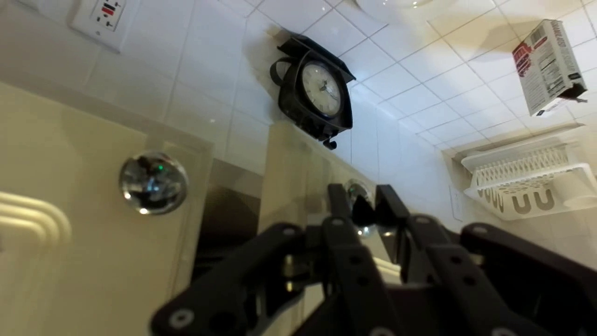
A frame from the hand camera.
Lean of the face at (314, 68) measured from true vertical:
12 degrees
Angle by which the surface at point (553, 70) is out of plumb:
0 degrees
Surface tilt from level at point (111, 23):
90 degrees
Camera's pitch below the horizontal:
24 degrees
